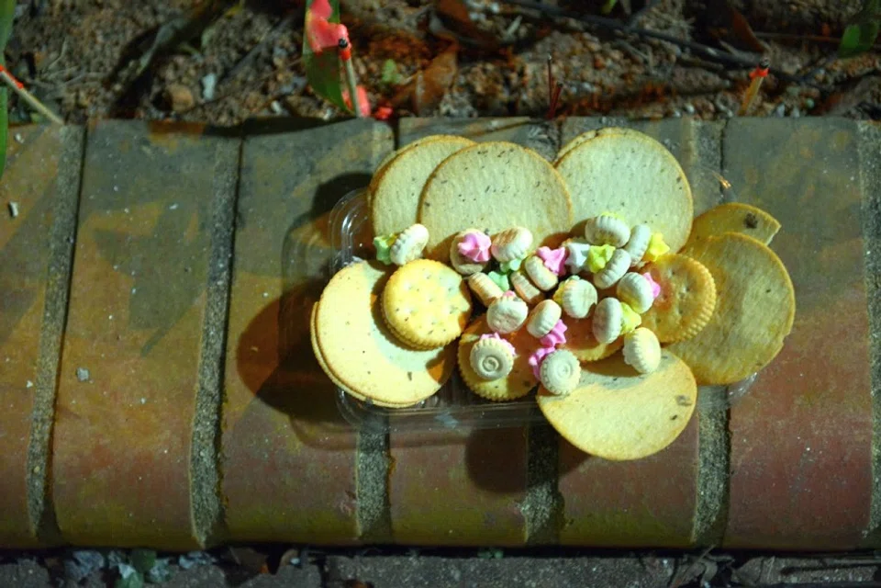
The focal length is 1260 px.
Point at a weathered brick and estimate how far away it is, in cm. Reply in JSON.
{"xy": [819, 350], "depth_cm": 61.8}
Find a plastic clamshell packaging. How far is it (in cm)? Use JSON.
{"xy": [454, 390], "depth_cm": 60.7}
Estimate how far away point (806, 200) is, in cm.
63.8
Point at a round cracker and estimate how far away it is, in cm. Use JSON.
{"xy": [624, 407], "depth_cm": 57.9}
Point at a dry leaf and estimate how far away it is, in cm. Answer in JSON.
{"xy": [434, 82], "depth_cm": 71.1}
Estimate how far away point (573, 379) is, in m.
0.573
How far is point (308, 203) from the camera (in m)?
0.650
